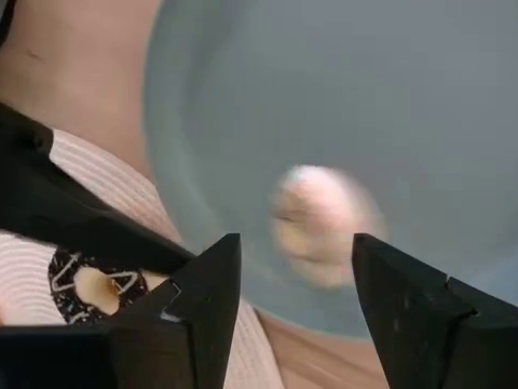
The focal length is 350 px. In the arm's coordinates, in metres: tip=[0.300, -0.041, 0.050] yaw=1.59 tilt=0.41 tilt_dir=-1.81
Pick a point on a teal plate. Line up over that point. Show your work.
Teal plate: pixel (442, 96)
Going straight down, the gripper lands at: (335, 212)
Offset right in the picture ≈ 0.037 m
Offset up in the picture ≈ 0.048 m
Picture right, in the arm's axes = (cos(yaw), sin(yaw)) = (cos(1.59), sin(1.59)) = (-0.019, 1.000)
Picture up, in the arm's axes = (-sin(yaw), cos(yaw)) = (-1.000, -0.019)
Move = offset right · picture right + offset up · picture up = 0.037 · (-0.019, 1.000) + 0.048 · (-1.000, -0.019) = (-0.049, 0.036) m
Target = tip + move = (0.300, -0.041) + (-0.049, 0.036) = (0.251, -0.005) m
Length of the move = √((-0.049)² + 0.036²) = 0.061 m
Lined up before the move (within 0.02 m)? 0.061 ≥ 0.02, so no
